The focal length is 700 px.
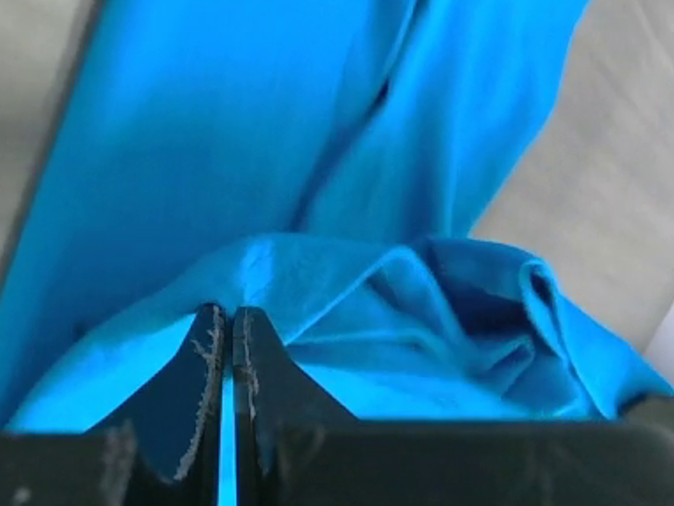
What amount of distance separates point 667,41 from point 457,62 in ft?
0.729

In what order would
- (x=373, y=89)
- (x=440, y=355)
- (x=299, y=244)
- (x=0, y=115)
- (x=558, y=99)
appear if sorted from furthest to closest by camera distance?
(x=558, y=99), (x=373, y=89), (x=440, y=355), (x=299, y=244), (x=0, y=115)

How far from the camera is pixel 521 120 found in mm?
317

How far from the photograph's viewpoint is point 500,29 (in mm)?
278

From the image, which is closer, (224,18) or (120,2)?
(120,2)

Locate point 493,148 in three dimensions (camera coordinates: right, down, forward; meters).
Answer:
(0.067, -0.046, 0.312)

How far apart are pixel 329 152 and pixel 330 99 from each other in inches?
0.75

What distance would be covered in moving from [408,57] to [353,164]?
0.041 meters

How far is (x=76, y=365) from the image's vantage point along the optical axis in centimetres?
16.5

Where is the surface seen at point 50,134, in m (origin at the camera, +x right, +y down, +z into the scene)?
(-0.072, -0.030, 0.167)

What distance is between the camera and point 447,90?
26.4 centimetres

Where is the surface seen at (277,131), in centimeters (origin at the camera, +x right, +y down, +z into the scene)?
(-1.9, -3.9, 21.9)

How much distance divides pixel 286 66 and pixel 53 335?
10.7cm

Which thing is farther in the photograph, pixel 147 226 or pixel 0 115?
pixel 147 226

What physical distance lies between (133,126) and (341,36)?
0.253 ft

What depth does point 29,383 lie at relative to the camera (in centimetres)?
19.3

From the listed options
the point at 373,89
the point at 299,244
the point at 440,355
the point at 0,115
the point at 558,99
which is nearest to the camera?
the point at 0,115

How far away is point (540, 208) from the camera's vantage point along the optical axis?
398 millimetres

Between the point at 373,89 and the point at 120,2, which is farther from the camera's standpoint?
the point at 373,89

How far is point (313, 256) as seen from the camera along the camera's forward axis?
0.595 ft

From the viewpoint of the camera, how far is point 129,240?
0.197 meters

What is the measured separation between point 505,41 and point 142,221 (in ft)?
0.554

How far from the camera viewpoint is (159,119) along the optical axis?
187 millimetres
